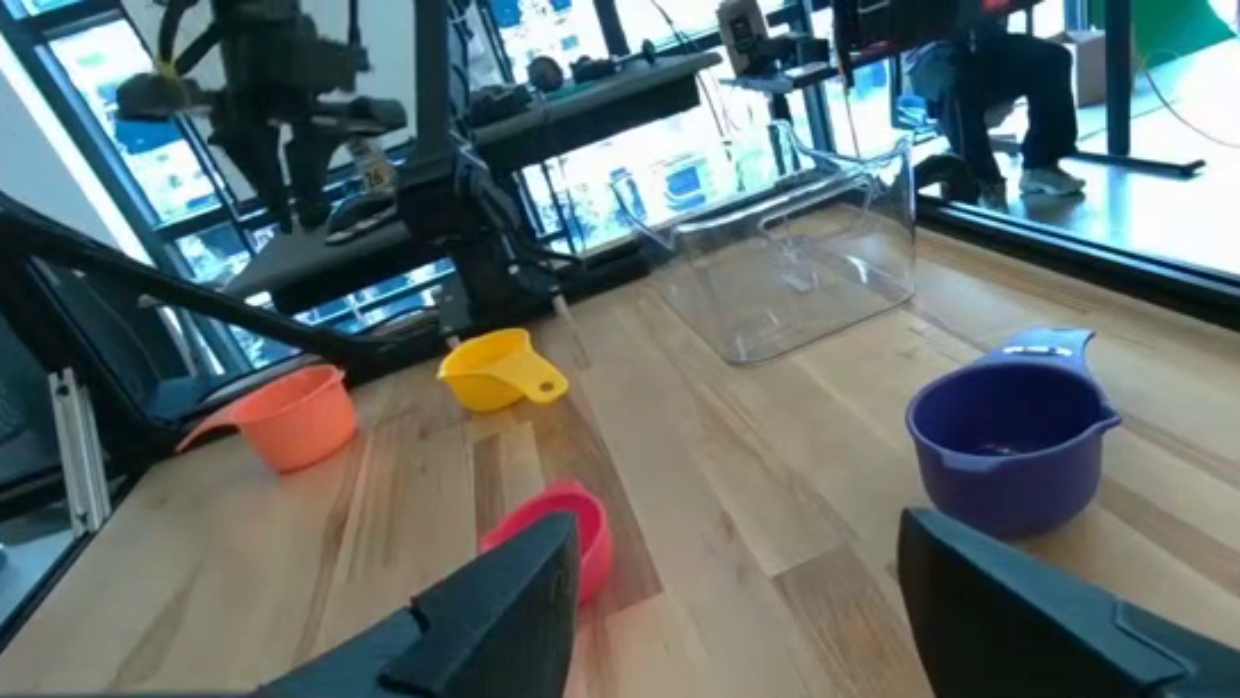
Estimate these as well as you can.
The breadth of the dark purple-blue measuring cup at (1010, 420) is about 7.4 cm.
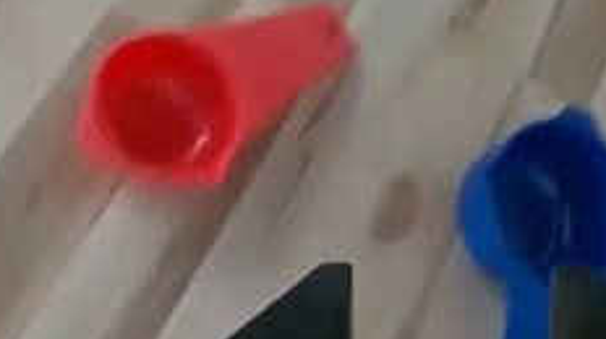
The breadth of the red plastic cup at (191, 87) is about 5.8 cm.
